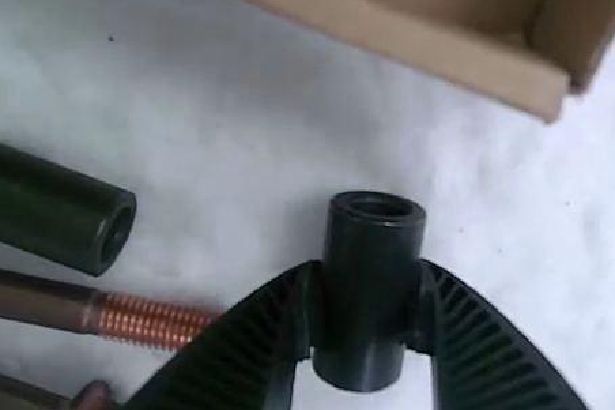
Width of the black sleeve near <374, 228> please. 1.7 centimetres.
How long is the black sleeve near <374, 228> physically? 3.8 centimetres.
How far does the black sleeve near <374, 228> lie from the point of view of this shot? 10.9 centimetres.
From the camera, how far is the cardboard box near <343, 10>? 7.1 centimetres.
